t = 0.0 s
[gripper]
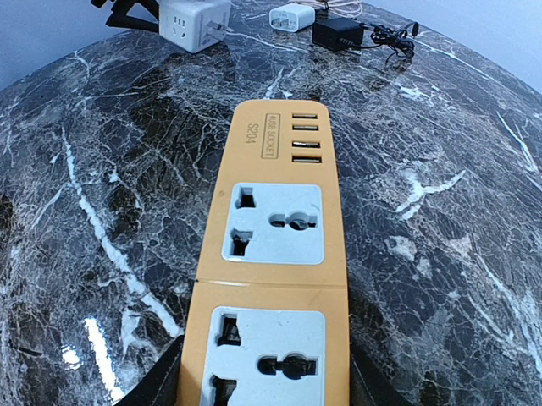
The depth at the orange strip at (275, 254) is 9.4 cm.
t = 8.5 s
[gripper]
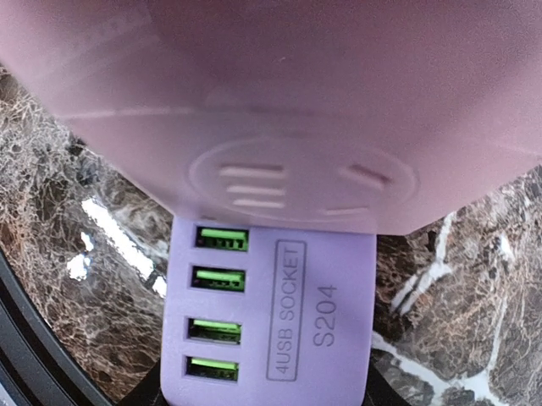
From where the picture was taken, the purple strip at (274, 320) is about 6.8 cm away.
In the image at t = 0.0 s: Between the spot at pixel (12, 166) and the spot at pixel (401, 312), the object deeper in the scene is the spot at pixel (12, 166).
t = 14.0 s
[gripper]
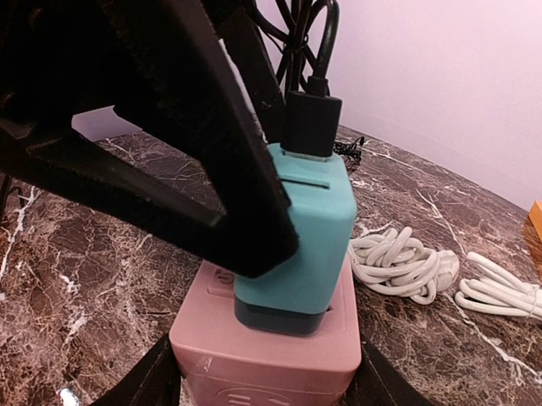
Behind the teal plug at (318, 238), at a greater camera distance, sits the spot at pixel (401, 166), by 41.7 cm.
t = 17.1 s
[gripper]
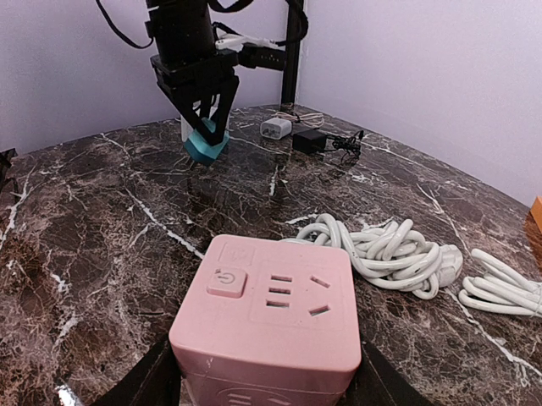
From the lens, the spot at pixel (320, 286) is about 9.9 cm away.
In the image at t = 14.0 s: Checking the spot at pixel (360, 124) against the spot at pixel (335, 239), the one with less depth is the spot at pixel (335, 239).
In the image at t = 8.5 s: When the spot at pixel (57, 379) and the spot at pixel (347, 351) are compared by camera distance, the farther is the spot at pixel (57, 379).
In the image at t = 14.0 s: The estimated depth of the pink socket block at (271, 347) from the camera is 7.7 cm.
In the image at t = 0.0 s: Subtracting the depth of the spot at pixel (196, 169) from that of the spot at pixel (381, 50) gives 11.2 cm.
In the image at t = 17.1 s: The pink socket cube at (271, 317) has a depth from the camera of 8.7 cm.
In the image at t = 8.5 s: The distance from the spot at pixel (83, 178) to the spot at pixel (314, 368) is 11.2 cm.
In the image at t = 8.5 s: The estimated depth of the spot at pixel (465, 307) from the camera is 9.9 cm.
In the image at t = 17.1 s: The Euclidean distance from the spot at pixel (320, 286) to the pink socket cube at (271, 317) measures 2.2 cm.
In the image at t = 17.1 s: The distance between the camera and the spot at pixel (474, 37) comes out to 38.3 cm.
